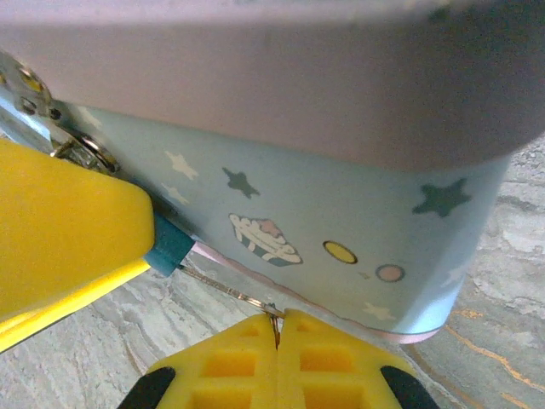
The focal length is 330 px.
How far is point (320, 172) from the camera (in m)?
0.05
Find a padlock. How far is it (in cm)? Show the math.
Pixel: (171, 247)
Edge pixels: (150, 266), (176, 227)
Size in pixels = sqrt((176 - 150)^2 + (266 - 227)^2) = 47 px
True size ≈ 1.2 cm
Depth = focal length * true size / size in pixels = 330 * 1.2 / 47 = 8.4 cm
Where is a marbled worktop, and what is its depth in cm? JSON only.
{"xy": [77, 359], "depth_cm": 17.9}
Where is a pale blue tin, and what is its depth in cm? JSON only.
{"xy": [341, 205], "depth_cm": 4.9}
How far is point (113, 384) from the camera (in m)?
0.17
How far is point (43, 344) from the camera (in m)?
0.19
